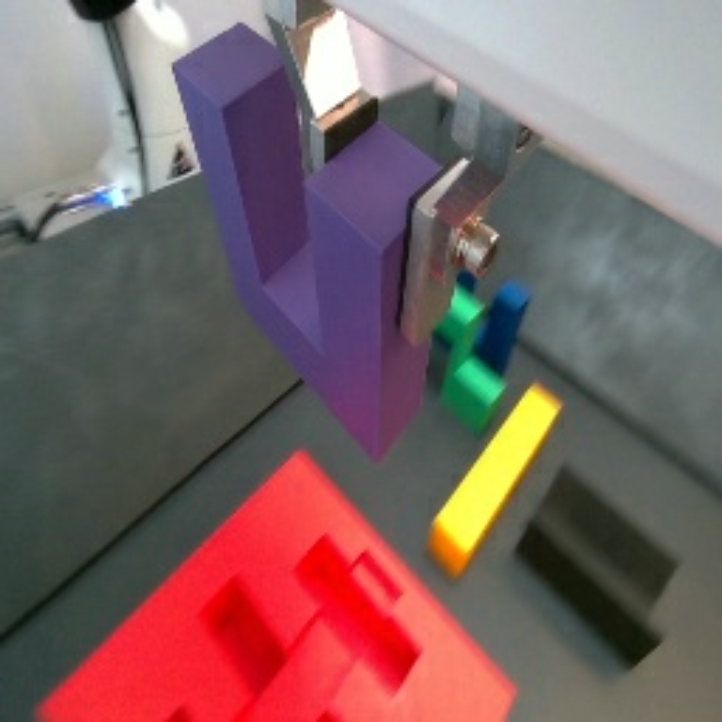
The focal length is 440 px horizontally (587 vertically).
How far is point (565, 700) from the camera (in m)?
0.368
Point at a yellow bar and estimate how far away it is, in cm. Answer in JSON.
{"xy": [461, 528], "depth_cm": 40.7}
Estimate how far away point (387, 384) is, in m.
0.166
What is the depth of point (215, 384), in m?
0.467
